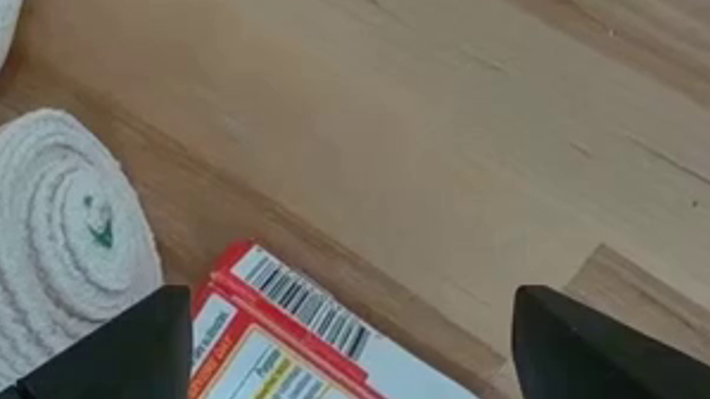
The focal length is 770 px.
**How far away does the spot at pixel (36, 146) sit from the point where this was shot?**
Approx. 0.13 metres

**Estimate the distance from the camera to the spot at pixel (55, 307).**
Approx. 0.12 metres

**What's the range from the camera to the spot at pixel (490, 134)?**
Approx. 0.15 metres

